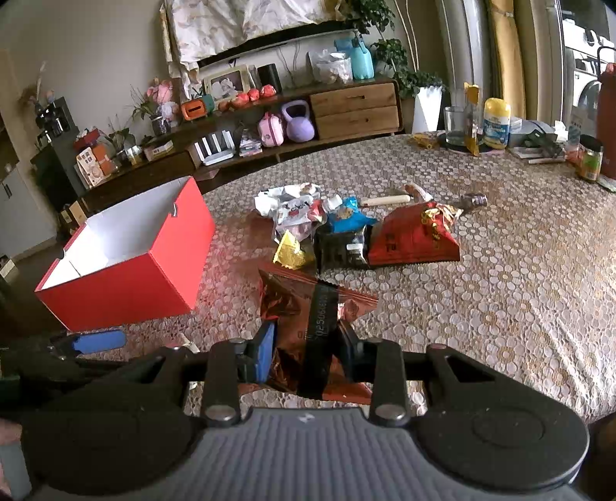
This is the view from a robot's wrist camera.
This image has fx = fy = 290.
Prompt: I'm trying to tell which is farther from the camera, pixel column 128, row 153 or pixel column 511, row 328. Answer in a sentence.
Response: Comparing pixel column 511, row 328 and pixel column 128, row 153, the more distant object is pixel column 128, row 153.

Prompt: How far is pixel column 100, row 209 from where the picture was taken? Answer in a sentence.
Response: Looking through the camera, pixel column 100, row 209 is about 200.5 centimeters away.

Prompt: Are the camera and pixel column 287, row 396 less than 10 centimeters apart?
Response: no

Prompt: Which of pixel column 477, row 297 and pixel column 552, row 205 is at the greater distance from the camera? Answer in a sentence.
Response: Given pixel column 477, row 297 and pixel column 552, row 205, the farther one from the lens is pixel column 552, row 205.

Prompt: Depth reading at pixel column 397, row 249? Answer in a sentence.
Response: The depth at pixel column 397, row 249 is 32.0 centimeters.

